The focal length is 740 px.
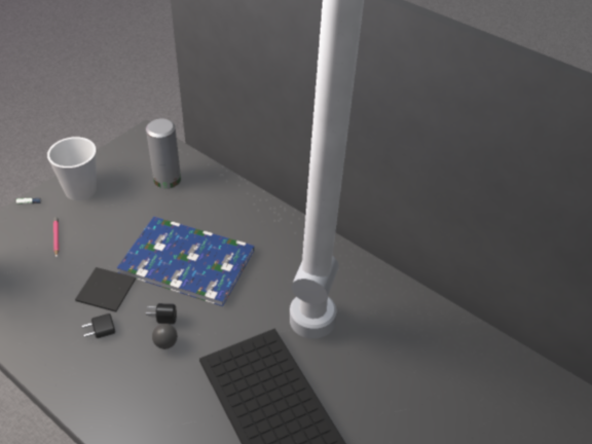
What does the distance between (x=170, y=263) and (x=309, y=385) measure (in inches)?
13.19

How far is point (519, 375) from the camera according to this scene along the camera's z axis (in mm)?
1140

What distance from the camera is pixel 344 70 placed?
837mm

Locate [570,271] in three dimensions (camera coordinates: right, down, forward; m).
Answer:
(0.433, 0.079, 1.190)

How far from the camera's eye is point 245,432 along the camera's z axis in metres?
1.039

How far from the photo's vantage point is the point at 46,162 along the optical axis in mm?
2712

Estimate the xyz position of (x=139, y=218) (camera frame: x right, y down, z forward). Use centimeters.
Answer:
(-29.0, -0.7, 135.7)

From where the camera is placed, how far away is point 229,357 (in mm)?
1127

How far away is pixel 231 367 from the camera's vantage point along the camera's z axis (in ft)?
3.655

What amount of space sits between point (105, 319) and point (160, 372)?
13.3cm

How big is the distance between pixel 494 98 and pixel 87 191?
2.447 ft

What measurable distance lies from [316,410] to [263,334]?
0.155 m

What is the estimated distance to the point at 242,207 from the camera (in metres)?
1.385

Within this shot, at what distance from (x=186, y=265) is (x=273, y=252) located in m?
0.157

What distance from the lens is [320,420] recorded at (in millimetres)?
1057

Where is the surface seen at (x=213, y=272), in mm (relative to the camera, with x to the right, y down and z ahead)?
(-141, 86, 1251)

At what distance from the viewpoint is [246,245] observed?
1.298m
